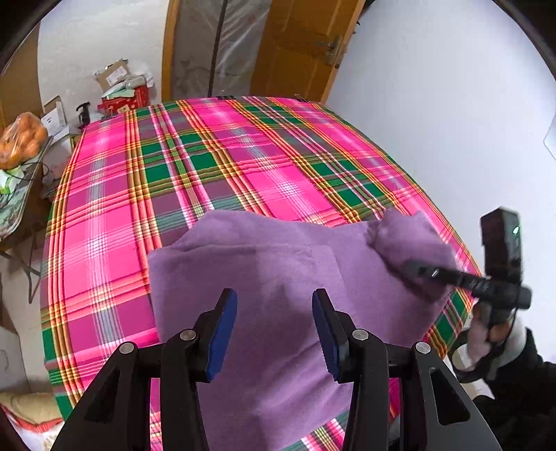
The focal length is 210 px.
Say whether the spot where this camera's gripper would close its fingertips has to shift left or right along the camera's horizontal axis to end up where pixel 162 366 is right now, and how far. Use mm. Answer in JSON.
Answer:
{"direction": "left", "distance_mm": 39}

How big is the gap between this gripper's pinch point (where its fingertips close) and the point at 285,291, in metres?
0.060

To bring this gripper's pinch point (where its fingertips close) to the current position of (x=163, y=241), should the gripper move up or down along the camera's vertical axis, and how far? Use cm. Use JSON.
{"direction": "up", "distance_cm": 3.1}

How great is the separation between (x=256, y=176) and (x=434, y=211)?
42.0cm

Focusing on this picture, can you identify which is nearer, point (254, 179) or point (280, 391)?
point (280, 391)

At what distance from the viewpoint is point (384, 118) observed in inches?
37.16

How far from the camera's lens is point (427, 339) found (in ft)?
0.710

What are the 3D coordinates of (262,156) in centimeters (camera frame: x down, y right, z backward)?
(-14.1, -2.4, -35.2)

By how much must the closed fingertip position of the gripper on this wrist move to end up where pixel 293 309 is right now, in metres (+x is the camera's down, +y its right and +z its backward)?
(0.027, 0.015, -0.048)

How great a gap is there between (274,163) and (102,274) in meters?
0.305

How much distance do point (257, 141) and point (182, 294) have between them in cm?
31.7

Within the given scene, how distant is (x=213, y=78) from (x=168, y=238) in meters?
1.911

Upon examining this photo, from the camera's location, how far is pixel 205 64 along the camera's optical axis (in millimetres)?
1291

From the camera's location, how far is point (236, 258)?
0.198 metres

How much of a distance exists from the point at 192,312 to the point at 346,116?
1.412 metres

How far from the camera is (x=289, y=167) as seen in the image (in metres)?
0.353

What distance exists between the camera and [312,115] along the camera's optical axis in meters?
0.543

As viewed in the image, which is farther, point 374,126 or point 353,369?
point 374,126

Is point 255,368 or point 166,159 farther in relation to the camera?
point 166,159

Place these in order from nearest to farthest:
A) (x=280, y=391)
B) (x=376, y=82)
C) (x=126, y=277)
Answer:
(x=280, y=391)
(x=126, y=277)
(x=376, y=82)

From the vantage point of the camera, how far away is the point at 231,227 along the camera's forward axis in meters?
0.221

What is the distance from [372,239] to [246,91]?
2071mm

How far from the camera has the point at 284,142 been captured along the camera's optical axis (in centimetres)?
40.1

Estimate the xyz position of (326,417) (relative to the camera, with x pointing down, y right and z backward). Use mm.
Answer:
(159, 44, -138)

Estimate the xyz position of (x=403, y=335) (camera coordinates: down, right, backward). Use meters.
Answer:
(0.118, 0.153, -0.207)

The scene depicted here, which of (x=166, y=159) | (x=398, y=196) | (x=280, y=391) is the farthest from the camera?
(x=398, y=196)

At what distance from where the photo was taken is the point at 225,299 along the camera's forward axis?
104 mm
